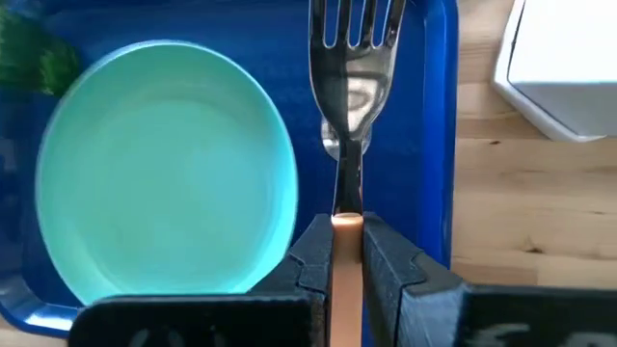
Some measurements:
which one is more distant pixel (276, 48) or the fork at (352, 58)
Pixel (276, 48)
